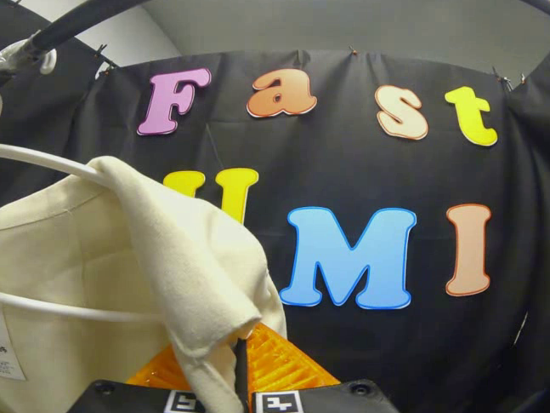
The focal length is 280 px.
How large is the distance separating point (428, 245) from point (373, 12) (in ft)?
6.457

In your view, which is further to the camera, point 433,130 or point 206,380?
point 433,130

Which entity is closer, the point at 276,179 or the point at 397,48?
the point at 276,179

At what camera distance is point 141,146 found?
2.660 feet

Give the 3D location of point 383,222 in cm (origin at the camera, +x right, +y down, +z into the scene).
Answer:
(28.3, 4.8, 66.1)

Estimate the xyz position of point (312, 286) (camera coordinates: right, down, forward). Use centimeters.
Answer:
(9.7, 22.2, 64.1)

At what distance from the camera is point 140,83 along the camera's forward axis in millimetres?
902

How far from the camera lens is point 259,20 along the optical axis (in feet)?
5.597

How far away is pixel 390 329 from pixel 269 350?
2.092ft

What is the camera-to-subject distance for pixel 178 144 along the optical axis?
0.794 m

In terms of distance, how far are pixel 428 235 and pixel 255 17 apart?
2130 mm

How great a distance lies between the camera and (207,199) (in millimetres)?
730

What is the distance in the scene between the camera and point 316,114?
0.767 meters

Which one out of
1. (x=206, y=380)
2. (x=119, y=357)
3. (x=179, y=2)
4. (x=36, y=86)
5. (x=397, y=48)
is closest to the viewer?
(x=206, y=380)

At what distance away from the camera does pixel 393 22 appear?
148.9 cm

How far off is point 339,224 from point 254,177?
0.267 m

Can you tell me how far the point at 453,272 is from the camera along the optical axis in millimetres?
602

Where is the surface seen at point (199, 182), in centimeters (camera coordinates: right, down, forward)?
(-21.3, -7.6, 74.5)

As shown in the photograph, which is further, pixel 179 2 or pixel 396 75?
pixel 179 2

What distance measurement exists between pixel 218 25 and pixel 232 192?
6.598 ft

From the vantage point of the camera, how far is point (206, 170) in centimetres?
75.4

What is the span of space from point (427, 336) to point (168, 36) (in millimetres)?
2897

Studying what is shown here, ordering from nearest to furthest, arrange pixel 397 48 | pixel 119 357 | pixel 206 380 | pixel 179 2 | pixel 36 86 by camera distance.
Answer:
1. pixel 206 380
2. pixel 119 357
3. pixel 36 86
4. pixel 179 2
5. pixel 397 48
